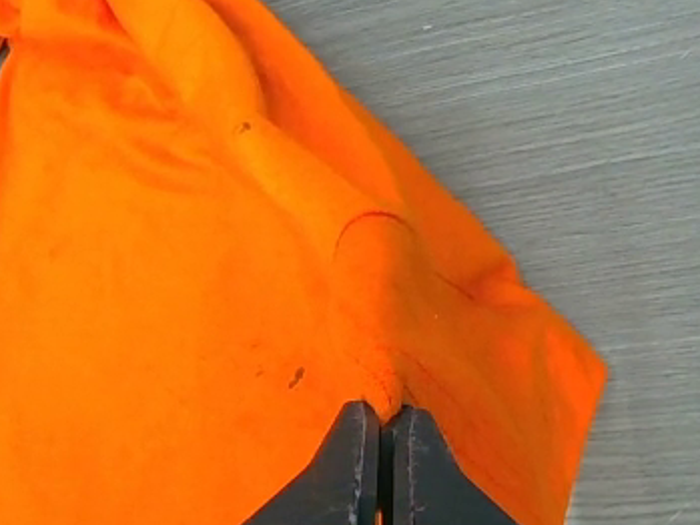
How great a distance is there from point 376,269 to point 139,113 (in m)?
0.286

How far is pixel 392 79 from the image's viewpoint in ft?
1.319

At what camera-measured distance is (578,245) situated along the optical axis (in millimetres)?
346

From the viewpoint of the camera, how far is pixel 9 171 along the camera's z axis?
1.554 feet

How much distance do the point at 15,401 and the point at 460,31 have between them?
0.307 meters

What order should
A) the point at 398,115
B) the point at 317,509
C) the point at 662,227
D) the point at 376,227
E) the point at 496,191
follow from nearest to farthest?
1. the point at 317,509
2. the point at 376,227
3. the point at 662,227
4. the point at 496,191
5. the point at 398,115

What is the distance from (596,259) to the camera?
342mm

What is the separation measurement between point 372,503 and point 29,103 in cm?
43.7

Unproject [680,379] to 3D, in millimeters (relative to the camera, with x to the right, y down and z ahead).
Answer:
(139, 49, 317)

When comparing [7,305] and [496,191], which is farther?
[7,305]

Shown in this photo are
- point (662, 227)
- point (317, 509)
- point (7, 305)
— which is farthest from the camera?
point (7, 305)

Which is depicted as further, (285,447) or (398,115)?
(398,115)

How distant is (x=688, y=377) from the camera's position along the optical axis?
31.6 centimetres

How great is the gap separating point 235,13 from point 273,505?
324mm

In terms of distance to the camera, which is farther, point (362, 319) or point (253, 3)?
point (253, 3)

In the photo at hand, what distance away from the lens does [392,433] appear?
0.126 meters

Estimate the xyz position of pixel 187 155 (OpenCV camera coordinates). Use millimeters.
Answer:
(-84, -55, 426)

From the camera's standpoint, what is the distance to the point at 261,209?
0.405 m

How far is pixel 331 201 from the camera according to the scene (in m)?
0.224

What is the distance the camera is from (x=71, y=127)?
45.8cm

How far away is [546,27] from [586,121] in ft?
0.173

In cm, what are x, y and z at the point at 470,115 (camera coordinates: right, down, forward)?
(5.8, -7.0, 38.2)

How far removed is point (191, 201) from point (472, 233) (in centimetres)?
16.3
